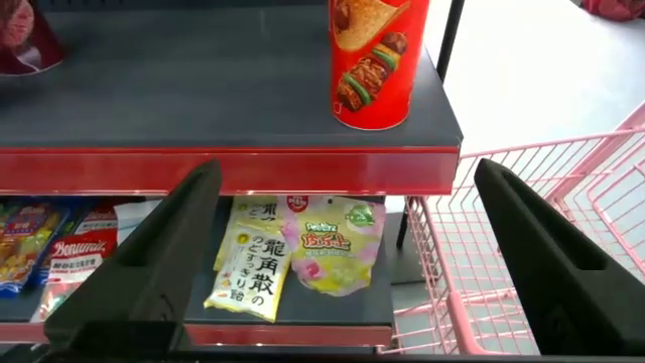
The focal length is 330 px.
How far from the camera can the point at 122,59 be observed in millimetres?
361

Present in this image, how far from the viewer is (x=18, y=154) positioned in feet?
0.879

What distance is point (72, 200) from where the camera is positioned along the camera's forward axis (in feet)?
2.380

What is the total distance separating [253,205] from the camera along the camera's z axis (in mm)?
710

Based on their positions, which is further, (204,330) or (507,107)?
(507,107)

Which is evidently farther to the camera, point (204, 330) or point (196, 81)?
point (204, 330)

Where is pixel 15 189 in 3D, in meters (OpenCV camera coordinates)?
(-0.253, 0.003, 0.279)

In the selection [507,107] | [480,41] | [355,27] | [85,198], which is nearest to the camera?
[355,27]

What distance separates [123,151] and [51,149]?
5.9 cm

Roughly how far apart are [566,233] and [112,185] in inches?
11.82

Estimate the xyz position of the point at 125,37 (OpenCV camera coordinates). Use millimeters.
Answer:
(-234, -179, 402)

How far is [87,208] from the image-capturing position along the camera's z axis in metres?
0.726

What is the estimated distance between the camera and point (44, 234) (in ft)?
2.185

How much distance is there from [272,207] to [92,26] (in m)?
0.418

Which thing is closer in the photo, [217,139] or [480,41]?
[217,139]

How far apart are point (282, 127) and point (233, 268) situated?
41.4 cm

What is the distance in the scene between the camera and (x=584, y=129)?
1.787m

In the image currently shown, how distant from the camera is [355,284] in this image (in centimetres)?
57.3

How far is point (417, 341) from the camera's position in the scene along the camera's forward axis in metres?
1.011

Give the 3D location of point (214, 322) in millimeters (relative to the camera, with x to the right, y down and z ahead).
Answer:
(-179, 236, 572)

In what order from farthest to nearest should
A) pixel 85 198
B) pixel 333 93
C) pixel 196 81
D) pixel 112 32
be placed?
pixel 85 198 > pixel 112 32 > pixel 196 81 > pixel 333 93

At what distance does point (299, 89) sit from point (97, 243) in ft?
1.828

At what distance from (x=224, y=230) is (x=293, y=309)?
0.223m
